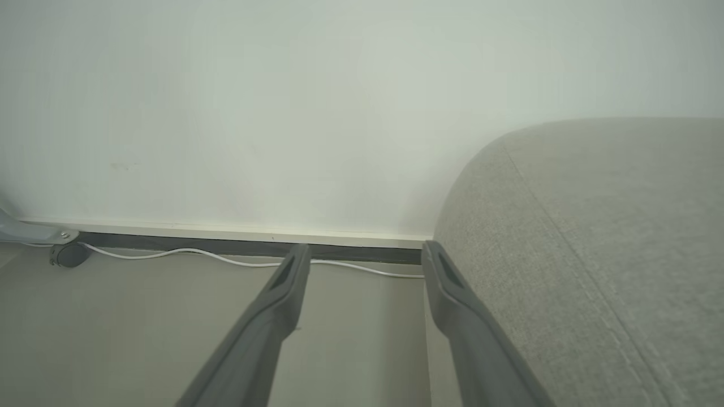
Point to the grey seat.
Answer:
(594, 226)

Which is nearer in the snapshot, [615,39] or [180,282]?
[615,39]

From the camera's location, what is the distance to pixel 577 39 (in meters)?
0.317

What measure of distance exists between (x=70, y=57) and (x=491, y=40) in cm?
59.1

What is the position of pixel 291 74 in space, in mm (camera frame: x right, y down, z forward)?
(-94, -205, 379)

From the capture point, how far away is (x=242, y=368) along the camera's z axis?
63 mm

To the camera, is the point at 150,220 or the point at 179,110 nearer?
the point at 179,110

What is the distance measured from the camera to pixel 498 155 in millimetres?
233

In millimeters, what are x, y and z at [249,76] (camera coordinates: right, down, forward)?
(-154, -206, 386)

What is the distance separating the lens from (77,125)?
0.461 m

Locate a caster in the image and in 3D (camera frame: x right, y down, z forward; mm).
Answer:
(68, 255), at (-647, 71, 592)

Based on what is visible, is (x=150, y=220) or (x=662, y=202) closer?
(x=662, y=202)

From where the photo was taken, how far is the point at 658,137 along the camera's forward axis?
0.177m

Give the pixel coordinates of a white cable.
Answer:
[169, 252]

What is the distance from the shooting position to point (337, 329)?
18.76 inches

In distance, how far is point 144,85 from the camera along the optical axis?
40.7 centimetres

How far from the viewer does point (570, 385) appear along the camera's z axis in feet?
0.339

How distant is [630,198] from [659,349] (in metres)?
0.082

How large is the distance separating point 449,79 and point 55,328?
79.0cm

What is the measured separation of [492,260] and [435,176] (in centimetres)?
30.3
